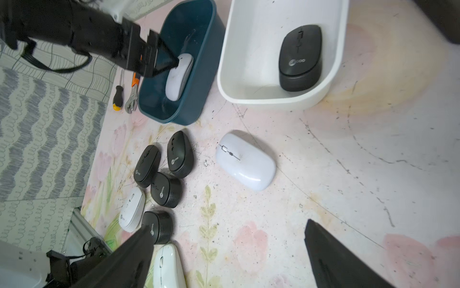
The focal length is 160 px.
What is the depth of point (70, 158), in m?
0.586
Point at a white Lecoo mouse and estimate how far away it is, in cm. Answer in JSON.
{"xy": [241, 159], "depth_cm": 25.2}
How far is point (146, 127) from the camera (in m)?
0.453
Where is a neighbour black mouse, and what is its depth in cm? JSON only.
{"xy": [146, 169], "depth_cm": 37.7}
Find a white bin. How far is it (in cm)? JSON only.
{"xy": [261, 22], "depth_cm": 30.5}
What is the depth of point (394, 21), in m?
0.203
